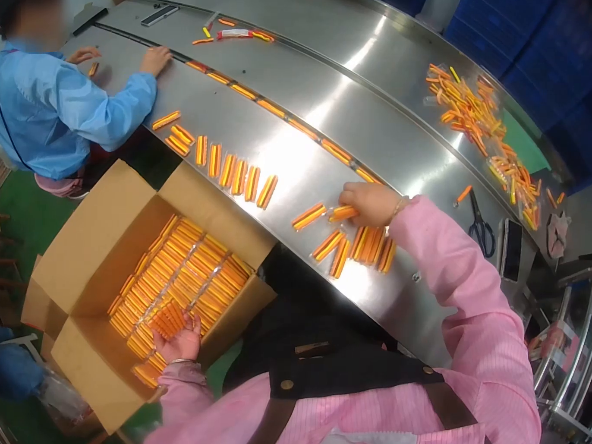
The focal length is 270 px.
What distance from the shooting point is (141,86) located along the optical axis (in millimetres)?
551

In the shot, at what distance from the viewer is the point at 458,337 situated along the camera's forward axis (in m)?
0.31

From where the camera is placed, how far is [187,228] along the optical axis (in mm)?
728

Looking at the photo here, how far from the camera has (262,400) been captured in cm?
24.6

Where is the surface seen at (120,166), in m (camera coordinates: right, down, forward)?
(-0.441, -0.149, 0.558)

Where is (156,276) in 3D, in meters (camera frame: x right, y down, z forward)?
(-0.404, 0.159, 0.685)

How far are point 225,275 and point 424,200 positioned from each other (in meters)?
0.53

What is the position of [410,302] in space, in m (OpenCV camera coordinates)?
(0.259, 0.173, 0.530)

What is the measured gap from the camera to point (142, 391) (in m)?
0.47

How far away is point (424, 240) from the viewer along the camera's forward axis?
1.265 ft

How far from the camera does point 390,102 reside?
2.120 ft

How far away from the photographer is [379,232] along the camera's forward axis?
533mm

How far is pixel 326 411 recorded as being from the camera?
23.7 cm
